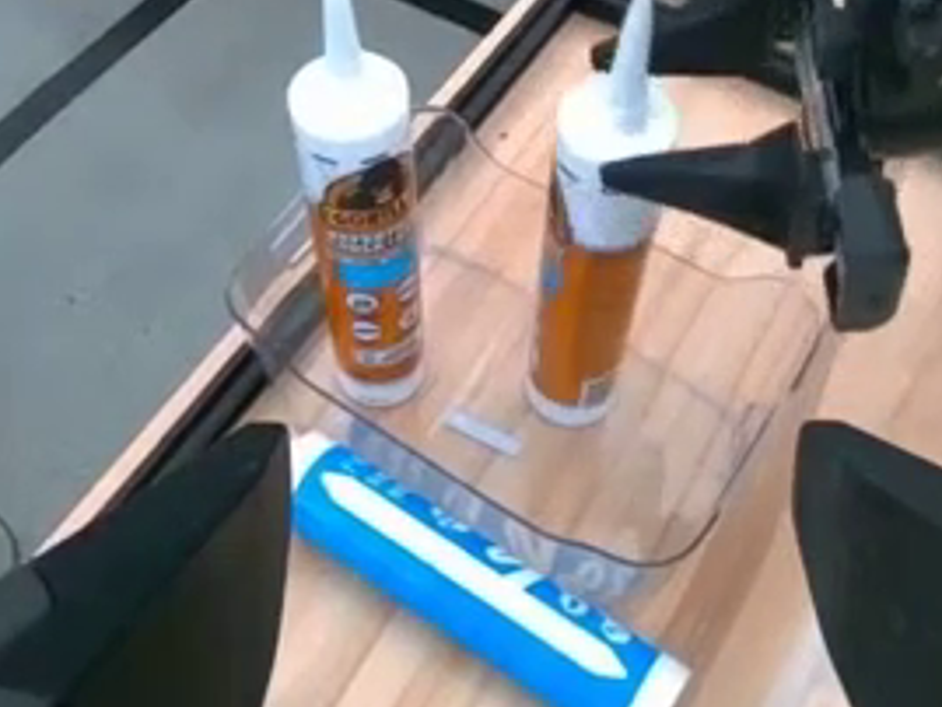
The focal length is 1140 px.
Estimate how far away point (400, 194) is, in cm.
48.8
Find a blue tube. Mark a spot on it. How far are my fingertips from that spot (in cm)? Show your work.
Where the fingertips would meet: pixel (552, 482), depth ≈ 11.0 cm
Blue tube: pixel (558, 645), depth ≈ 50.5 cm
Forward = object depth - fingertip depth = 50.5 - 11.0 = 39.5 cm
Right of the fingertips ≈ 4.0 cm
Down from the fingertips ≈ 14.2 cm
Distance = sqrt(forward^2 + right^2 + down^2) = sqrt(39.5^2 + 4.0^2 + 14.2^2) = 42.2 cm
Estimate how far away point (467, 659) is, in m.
0.547
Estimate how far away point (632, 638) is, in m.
0.512
